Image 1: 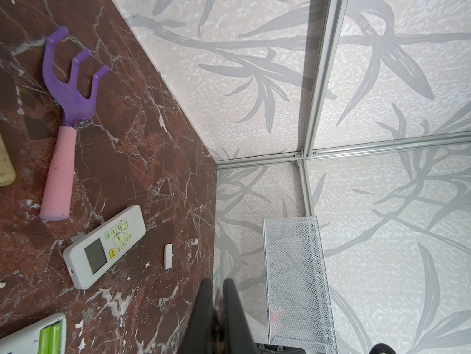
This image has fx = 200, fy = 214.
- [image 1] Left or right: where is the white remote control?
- Left
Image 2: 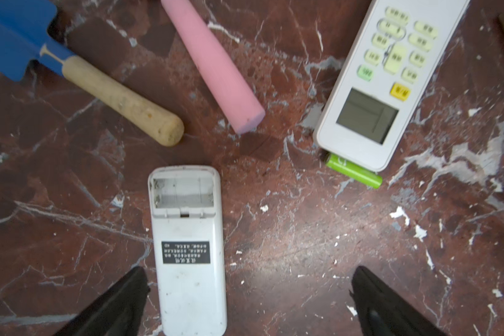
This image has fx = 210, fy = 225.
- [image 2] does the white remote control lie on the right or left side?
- Right
